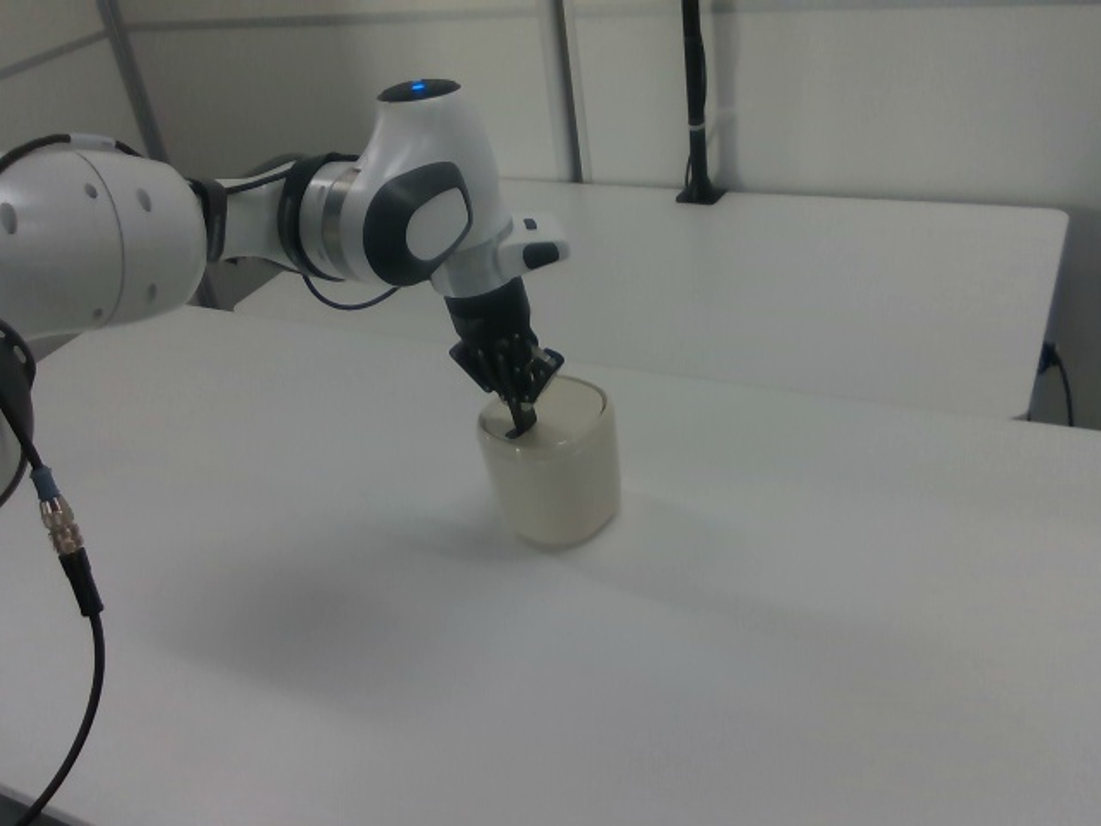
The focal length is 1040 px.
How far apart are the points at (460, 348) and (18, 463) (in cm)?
53.4
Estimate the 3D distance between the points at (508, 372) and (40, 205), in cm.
49.0
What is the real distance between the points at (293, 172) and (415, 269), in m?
0.14
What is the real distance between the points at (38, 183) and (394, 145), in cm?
29.7
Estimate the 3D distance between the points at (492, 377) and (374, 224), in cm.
26.1
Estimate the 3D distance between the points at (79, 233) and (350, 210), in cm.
24.3
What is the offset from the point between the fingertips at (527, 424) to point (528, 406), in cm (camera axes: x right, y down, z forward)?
0.2, -1.7, -2.3
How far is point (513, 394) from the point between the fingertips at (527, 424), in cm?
5.2
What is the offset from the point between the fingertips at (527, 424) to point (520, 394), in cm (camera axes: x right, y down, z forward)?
-0.6, -2.9, -4.3
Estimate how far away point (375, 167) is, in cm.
81.0
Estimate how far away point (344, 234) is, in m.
0.81
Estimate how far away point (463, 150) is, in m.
0.85
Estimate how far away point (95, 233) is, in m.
0.60
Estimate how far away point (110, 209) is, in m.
0.61
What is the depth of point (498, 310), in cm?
94.2
